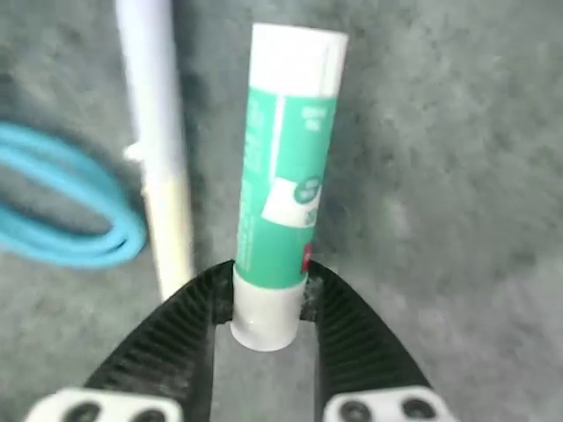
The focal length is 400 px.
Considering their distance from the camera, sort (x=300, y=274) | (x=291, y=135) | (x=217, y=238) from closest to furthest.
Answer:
1. (x=291, y=135)
2. (x=300, y=274)
3. (x=217, y=238)

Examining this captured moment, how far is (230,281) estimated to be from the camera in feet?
0.390

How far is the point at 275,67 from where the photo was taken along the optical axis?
8.0cm

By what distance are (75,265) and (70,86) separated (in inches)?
2.37

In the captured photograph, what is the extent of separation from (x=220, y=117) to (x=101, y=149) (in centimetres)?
3.9

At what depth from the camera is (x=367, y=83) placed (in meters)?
0.110

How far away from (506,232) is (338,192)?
0.057 meters

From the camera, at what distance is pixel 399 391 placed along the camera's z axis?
7.7 centimetres

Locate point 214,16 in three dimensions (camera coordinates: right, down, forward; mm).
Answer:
(-20, -50, 103)

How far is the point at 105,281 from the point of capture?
14.6 cm

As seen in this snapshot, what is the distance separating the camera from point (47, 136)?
0.386 feet

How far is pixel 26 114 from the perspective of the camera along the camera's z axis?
117 mm

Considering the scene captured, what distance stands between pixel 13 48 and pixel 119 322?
0.329 feet

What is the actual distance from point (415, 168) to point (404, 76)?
2.8 centimetres

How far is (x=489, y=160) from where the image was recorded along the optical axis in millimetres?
119

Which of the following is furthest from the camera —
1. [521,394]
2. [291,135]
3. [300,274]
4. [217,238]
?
[521,394]

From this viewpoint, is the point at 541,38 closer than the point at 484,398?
Yes

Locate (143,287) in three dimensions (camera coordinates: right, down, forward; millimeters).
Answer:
(-54, 28, 147)

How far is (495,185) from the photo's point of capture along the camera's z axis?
123 millimetres

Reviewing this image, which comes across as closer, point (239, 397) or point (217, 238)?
point (217, 238)

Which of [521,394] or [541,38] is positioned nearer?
[541,38]

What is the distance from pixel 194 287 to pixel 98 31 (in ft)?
0.242

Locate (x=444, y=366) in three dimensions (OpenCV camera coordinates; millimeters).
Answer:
(62, 62, 158)
